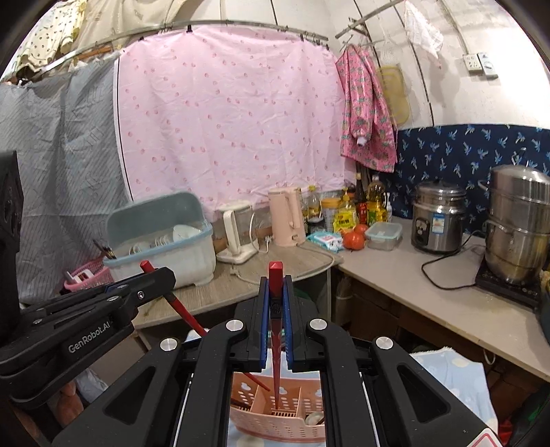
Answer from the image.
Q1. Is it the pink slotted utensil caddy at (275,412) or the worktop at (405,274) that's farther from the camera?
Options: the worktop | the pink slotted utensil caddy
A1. the worktop

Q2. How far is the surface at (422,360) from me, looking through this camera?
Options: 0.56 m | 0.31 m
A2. 0.31 m

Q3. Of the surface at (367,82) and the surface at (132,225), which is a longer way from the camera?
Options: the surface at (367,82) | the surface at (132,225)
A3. the surface at (367,82)

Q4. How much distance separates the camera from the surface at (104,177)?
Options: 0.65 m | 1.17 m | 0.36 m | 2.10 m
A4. 0.65 m

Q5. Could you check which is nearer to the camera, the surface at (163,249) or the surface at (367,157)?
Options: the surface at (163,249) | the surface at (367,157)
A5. the surface at (163,249)

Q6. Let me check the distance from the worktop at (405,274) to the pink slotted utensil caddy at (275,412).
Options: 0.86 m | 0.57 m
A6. 0.57 m

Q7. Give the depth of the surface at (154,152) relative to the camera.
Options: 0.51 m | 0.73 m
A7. 0.73 m

